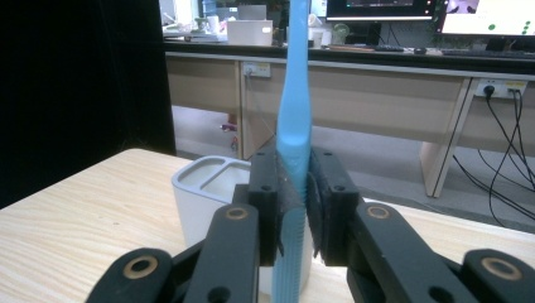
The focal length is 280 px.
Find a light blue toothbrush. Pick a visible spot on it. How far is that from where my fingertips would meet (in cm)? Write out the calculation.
Where the fingertips would meet: at (288, 167), depth ≈ 11.2 cm
Light blue toothbrush: at (294, 123), depth ≈ 9.3 cm
Ahead = object depth − fingertip depth = 9.3 − 11.2 = -1.9 cm
Right of the fingertips ≈ 0.1 cm
Down from the fingertips ≈ -1.6 cm
Distance = √(ahead² + right² + down²) = √((-1.9)² + 0.1² + (-1.6)²) = 2.5 cm
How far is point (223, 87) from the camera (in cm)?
172.2
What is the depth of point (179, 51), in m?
1.303
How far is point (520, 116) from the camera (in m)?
1.206
